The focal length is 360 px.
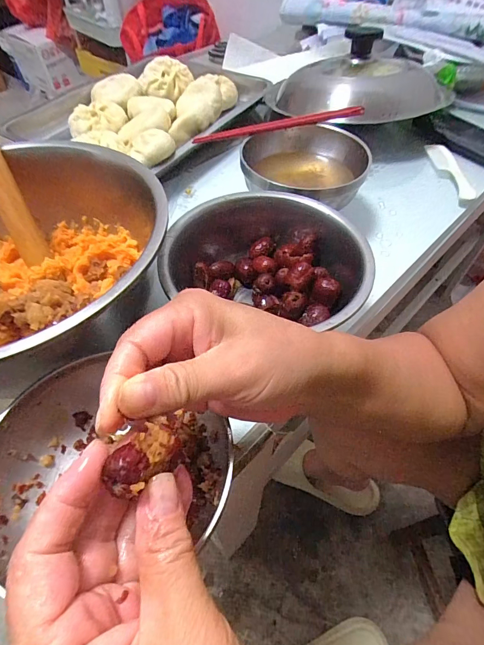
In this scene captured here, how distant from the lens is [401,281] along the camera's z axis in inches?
16.17

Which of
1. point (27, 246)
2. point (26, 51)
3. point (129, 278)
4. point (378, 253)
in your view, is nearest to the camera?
point (129, 278)

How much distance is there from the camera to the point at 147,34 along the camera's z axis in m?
1.254

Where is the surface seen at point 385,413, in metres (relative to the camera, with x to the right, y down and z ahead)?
(0.103, 0.065, 0.259)

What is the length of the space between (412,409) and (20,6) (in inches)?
87.73

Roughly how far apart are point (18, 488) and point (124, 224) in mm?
272

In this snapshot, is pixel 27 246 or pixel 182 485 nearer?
pixel 182 485

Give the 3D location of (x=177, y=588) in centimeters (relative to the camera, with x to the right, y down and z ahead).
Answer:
(-2.3, 9.5, 12.9)

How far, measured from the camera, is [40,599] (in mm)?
122

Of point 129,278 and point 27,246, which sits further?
point 27,246

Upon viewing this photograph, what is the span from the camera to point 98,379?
0.284 meters

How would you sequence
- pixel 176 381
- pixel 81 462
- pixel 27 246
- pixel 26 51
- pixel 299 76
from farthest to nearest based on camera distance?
pixel 26 51 → pixel 299 76 → pixel 27 246 → pixel 176 381 → pixel 81 462

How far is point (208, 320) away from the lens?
188mm

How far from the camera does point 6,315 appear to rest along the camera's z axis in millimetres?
315

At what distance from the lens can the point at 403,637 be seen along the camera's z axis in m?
0.628

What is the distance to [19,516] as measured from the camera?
22.8cm

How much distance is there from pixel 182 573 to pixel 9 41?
2.208 meters

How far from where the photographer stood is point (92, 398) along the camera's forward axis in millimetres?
281

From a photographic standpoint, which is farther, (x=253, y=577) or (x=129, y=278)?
(x=253, y=577)

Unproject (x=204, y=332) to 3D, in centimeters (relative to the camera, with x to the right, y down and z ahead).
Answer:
(-2.0, 0.5, 18.8)

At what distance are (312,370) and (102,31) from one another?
1.687 meters

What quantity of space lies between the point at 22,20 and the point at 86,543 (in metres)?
2.305

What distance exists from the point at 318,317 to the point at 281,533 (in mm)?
571
